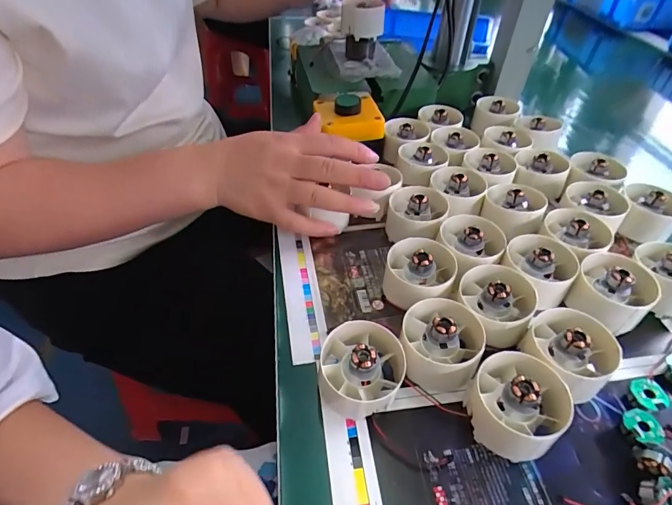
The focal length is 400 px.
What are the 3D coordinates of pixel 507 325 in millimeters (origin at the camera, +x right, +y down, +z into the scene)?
(113, 48, 264)

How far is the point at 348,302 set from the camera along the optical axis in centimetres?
31.8

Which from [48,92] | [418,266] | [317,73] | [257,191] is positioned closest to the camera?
[418,266]

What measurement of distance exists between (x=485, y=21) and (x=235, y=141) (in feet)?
1.669

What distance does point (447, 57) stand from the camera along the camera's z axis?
0.513 meters

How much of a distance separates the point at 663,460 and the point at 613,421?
0.116 ft

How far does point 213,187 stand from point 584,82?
137.1 cm

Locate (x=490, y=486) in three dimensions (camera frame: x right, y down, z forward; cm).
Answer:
(8.7, 13.2, 22.6)

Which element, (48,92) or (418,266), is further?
(48,92)

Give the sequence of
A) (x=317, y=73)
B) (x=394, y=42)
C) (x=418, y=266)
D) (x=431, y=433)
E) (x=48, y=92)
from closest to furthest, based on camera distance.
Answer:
(x=431, y=433) → (x=418, y=266) → (x=48, y=92) → (x=317, y=73) → (x=394, y=42)

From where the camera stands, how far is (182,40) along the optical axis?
0.574 meters

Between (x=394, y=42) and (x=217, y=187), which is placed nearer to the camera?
(x=217, y=187)

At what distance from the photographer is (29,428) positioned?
28.1 centimetres

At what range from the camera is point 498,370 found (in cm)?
25.4

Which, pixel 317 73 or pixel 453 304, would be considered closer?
pixel 453 304

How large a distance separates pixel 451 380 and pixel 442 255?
0.097 metres

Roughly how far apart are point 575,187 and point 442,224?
0.146 m

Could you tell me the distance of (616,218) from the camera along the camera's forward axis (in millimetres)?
344

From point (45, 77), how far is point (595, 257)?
1.593 feet

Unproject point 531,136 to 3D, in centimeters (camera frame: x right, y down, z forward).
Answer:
(20.9, -12.3, 42.9)

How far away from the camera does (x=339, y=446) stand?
0.789 ft

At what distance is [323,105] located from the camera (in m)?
0.455

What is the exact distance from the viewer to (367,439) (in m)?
0.242
